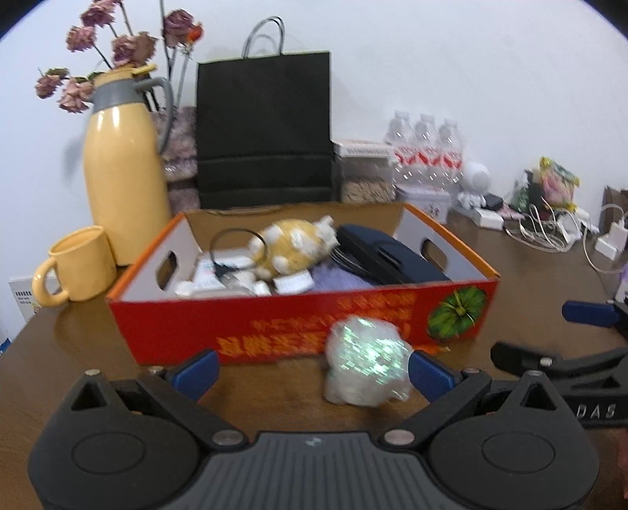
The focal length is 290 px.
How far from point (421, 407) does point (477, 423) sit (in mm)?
150

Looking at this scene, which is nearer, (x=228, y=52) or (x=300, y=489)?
(x=300, y=489)

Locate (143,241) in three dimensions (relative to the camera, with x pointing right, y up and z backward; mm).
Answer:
(-260, 66, -388)

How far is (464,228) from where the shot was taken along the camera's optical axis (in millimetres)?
535

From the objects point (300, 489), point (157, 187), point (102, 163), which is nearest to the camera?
point (300, 489)

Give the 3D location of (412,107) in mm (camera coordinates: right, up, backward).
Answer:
(221, 398, -544)

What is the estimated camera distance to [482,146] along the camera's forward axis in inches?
23.21

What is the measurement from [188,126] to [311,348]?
47.4 centimetres

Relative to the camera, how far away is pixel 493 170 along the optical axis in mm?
622

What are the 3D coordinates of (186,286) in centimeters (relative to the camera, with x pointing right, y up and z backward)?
(-14.4, -0.3, -30.8)

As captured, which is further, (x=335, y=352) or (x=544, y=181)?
(x=544, y=181)

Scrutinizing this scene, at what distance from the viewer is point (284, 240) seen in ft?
0.90

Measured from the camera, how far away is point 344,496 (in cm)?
4.2

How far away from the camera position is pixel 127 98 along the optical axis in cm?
29.9

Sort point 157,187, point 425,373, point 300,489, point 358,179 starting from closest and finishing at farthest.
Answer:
point 300,489 < point 425,373 < point 157,187 < point 358,179

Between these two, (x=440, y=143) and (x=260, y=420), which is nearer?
(x=260, y=420)

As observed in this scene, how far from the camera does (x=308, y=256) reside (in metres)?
0.28

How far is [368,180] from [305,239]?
0.993ft

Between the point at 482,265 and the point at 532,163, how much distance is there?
67.9 cm

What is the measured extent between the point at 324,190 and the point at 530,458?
0.52m

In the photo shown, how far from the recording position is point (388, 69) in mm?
497

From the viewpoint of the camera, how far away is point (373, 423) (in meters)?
0.18

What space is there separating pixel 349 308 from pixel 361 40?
60.4cm
